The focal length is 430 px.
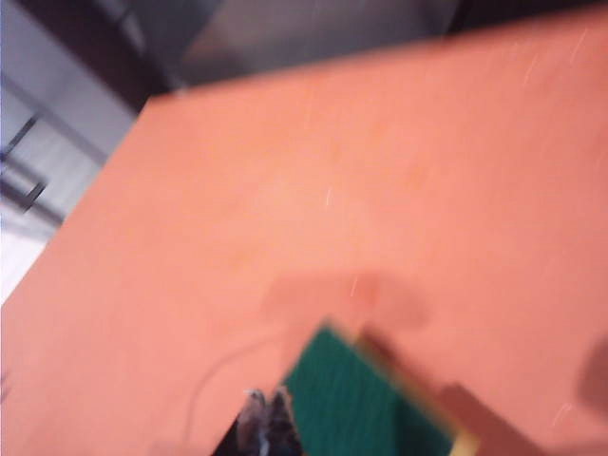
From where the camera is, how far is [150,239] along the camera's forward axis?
0.354 metres

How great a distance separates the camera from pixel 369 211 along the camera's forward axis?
0.250 metres

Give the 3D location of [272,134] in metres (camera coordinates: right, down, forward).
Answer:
(-0.030, -0.075, 0.349)

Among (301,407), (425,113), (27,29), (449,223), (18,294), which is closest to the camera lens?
(301,407)

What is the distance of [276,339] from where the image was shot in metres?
0.231

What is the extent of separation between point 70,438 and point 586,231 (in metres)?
0.305

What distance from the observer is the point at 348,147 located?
0.291 meters

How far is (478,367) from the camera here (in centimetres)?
17.4

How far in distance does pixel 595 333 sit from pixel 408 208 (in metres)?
0.104

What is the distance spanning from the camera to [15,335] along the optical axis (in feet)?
1.238

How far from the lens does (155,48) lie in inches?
22.28

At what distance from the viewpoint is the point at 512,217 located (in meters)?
0.203

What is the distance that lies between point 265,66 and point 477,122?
300 mm

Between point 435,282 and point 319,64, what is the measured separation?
29.3 centimetres

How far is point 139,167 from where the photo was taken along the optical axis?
0.446 meters

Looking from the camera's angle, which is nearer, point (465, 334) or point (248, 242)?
point (465, 334)

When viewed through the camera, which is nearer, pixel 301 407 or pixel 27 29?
pixel 301 407

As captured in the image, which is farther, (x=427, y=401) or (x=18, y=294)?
(x=18, y=294)

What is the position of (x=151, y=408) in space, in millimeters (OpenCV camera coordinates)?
(-90, 104, 248)

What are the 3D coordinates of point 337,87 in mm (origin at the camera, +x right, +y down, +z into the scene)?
(22, -108, 337)

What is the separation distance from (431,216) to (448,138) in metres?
0.054

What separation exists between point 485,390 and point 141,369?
0.204 meters

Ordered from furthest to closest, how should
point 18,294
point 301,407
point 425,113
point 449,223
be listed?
point 18,294
point 425,113
point 449,223
point 301,407
